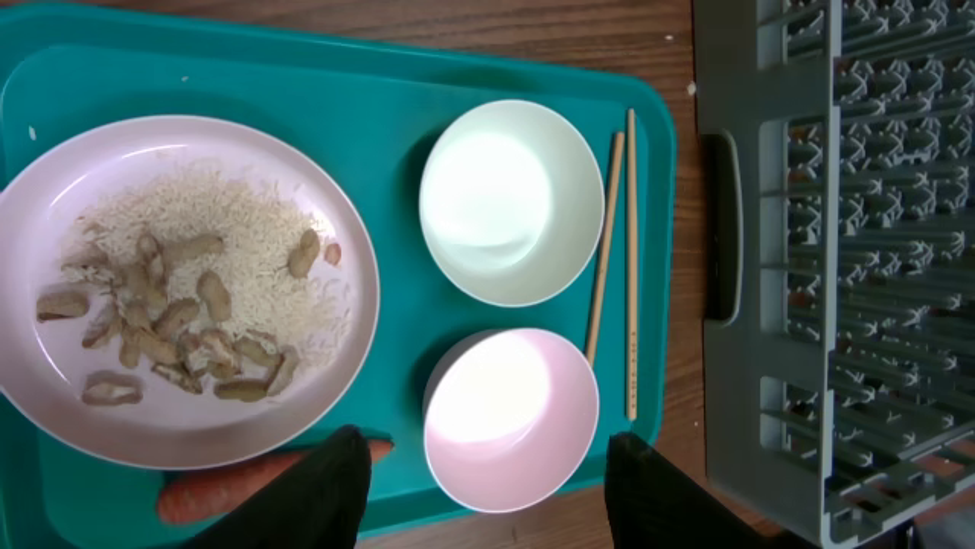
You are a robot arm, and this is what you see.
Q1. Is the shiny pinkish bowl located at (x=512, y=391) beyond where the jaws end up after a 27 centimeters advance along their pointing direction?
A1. no

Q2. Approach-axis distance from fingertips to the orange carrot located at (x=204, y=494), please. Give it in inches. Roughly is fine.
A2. Estimated 5 inches.

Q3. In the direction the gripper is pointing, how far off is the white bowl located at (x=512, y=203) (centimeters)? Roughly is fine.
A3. I'd say 25 centimeters.

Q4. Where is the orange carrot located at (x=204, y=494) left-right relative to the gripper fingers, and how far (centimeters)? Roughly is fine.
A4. 15 centimeters to the left to line up with the orange carrot located at (x=204, y=494).

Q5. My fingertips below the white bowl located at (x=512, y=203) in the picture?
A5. Yes.

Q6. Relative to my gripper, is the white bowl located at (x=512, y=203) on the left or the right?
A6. Easy: right.

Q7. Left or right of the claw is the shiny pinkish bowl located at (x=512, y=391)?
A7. That's right.

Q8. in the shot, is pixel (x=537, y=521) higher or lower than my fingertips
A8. Pixel (x=537, y=521) is lower in the shot.

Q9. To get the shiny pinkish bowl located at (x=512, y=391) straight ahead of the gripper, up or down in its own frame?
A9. In gripper coordinates, the vertical direction toward the shiny pinkish bowl located at (x=512, y=391) is down.

